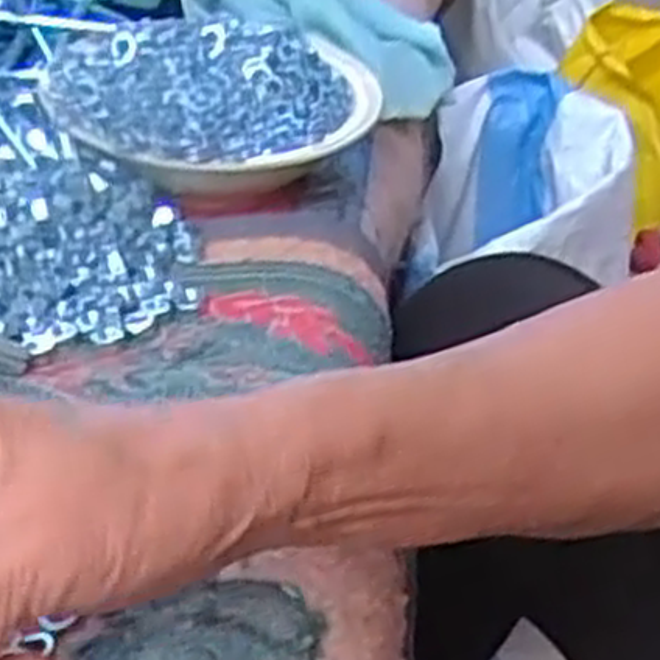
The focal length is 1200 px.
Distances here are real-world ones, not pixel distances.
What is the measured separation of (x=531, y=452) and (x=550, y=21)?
1.154m

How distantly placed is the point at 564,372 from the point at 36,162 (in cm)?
29.2

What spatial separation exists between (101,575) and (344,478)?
0.253ft

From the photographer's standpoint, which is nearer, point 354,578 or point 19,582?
point 19,582

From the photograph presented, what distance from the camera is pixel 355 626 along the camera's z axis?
0.397 meters

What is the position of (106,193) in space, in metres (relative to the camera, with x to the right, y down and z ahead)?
(-0.104, -0.063, 0.566)

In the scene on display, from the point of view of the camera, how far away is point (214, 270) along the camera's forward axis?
54.9 cm

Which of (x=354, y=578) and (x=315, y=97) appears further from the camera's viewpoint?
(x=315, y=97)

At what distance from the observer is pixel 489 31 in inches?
55.47

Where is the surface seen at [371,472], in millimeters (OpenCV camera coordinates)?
(12, 40, 333)

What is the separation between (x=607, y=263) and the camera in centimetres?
87.9

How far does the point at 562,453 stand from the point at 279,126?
290mm

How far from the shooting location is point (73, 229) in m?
0.544

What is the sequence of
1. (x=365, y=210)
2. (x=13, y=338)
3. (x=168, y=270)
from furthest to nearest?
(x=365, y=210), (x=168, y=270), (x=13, y=338)

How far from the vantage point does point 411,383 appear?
347 millimetres

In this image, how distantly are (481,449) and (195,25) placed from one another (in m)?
0.401

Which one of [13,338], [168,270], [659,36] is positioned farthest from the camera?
[659,36]

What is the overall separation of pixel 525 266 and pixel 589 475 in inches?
11.13

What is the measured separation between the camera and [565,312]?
392mm

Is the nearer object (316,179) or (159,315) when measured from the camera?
(159,315)

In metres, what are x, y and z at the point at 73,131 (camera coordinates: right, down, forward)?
(-0.122, -0.094, 0.578)

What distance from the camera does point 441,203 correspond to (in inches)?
38.98

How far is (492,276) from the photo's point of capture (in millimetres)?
634
